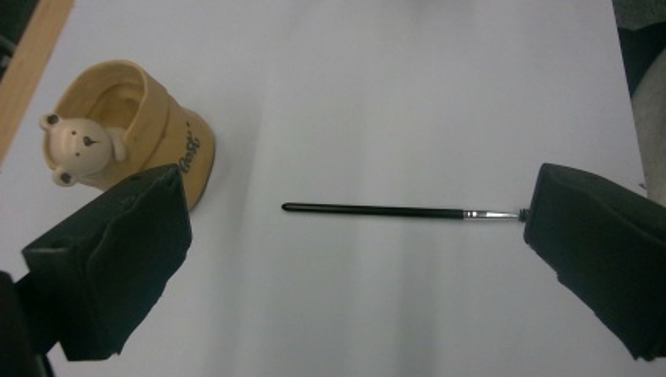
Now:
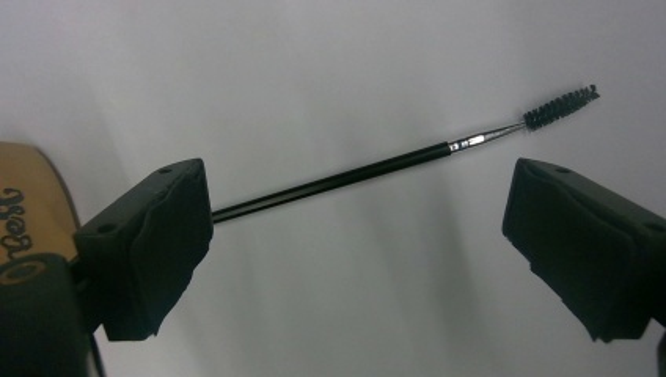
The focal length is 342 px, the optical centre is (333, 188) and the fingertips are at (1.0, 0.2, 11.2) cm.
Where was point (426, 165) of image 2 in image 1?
[443, 221]
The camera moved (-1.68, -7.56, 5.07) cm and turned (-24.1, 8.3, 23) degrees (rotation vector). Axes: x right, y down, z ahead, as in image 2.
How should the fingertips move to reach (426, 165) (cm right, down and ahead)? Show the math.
Same point in image 1: (443, 221)
Lens distortion: small
Corrected for the turn = (443, 221) rotated by (24.1, -8.3, -23) degrees = (372, 39)
Shift in y = 39 - 165 = -126 px
Pixels from centre = 39 - 188 = -149 px
Depth = (focal length * move down - pixels from centre * move ahead) / shift = (342 * (-7.56) - (-149) * 5.07) / (-126) = (-2585.52 - (-755.43)) / (-126) = -1830.09 / (-126) = 14.5 cm
Right of the camera = (x - centre x) * depth / focal length = (426 - 333) * 14.5 / 342 = 3.9 cm
Down from the camera = (y - centre y) * depth / focal length = (165 - 188) * 14.5 / 342 = -1.0 cm
Offset = (right, down, depth) - fingertips = (3.9, -1.0, 14.5) - (1.0, 0.2, 11.2) = (2.9, -1.2, 3.3) cm
Would the fingertips close on that exact spot? no
